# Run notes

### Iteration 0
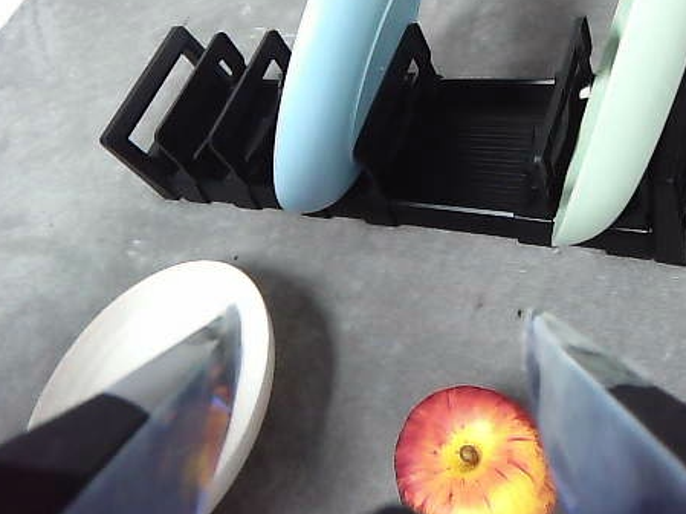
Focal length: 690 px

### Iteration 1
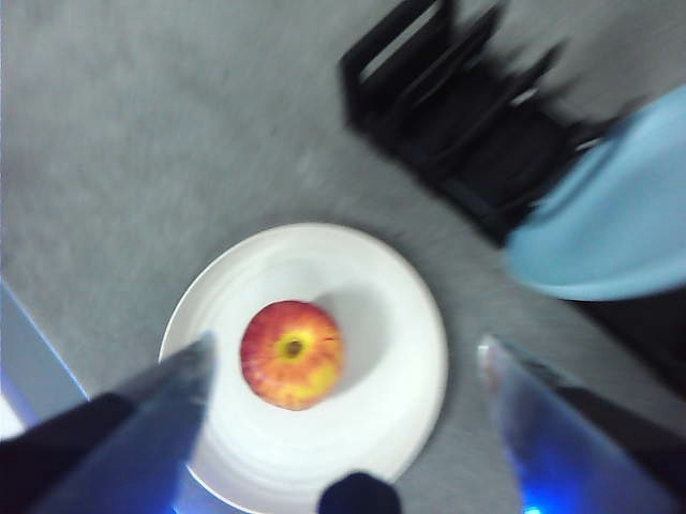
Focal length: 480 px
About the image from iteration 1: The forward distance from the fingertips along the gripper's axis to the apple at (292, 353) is 13.8 centimeters.
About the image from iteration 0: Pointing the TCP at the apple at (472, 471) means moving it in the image down.
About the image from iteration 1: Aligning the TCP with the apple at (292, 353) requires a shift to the left.
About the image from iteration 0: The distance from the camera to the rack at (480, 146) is 46.0 centimeters.
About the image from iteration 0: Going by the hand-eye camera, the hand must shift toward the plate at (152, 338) down.
